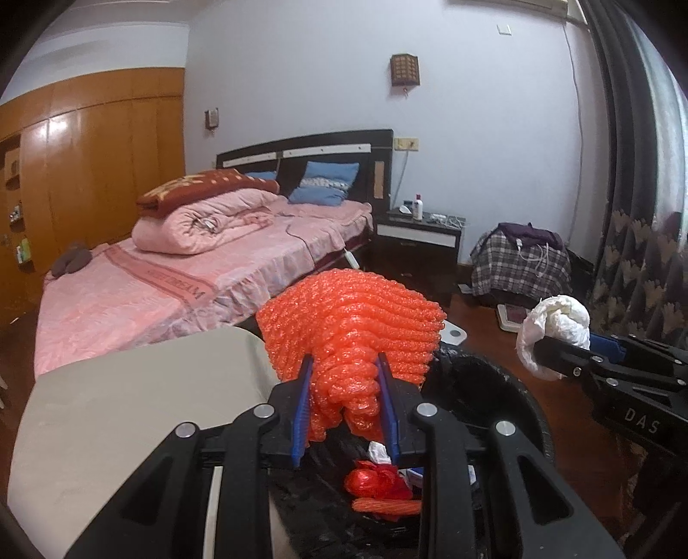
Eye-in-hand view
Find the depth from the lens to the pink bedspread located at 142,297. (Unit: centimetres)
69.8 cm.
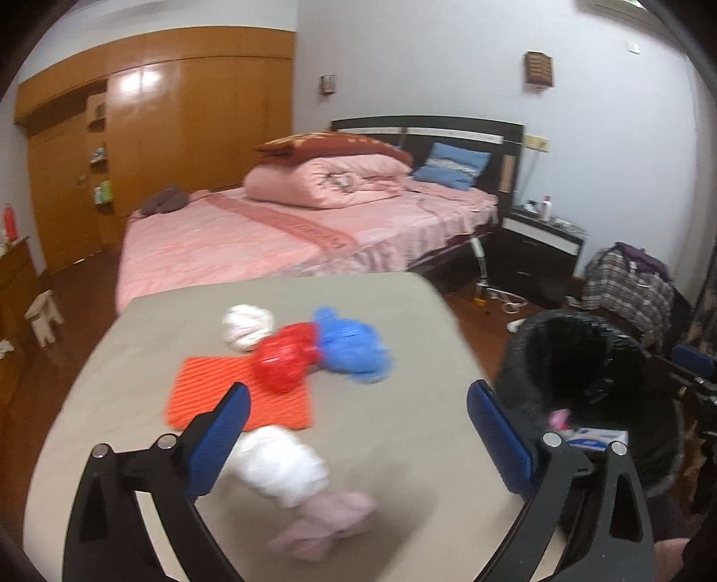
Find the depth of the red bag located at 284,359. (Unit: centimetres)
23.5 cm.
